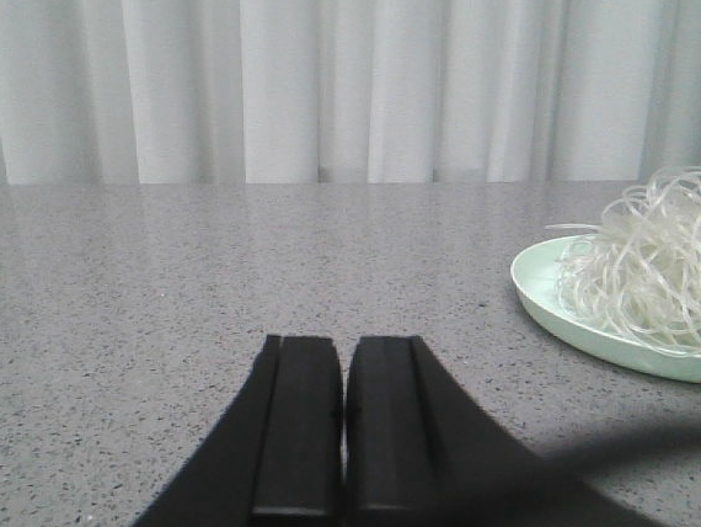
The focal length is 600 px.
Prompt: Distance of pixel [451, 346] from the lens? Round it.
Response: ~0.34m.

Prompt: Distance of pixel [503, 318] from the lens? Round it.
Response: ~0.37m.

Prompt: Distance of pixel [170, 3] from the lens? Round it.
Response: ~0.67m.

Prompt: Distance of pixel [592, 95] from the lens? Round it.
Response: ~0.71m.

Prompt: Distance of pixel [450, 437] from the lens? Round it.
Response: ~0.08m.

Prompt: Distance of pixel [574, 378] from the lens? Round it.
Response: ~0.31m.

